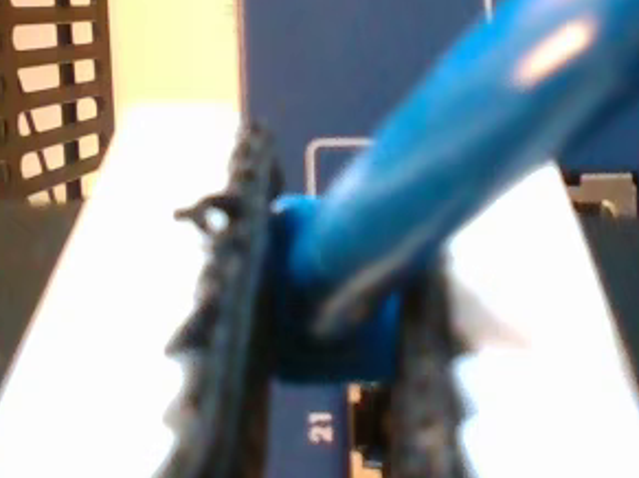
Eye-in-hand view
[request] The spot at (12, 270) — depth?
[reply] around 8.7 cm
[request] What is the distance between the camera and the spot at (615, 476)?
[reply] around 6.7 cm
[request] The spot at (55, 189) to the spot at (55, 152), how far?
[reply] around 1.5 cm
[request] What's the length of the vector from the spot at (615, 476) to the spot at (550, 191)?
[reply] around 3.4 cm
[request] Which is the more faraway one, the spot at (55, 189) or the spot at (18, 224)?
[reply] the spot at (55, 189)
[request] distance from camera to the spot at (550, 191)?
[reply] around 9.7 cm
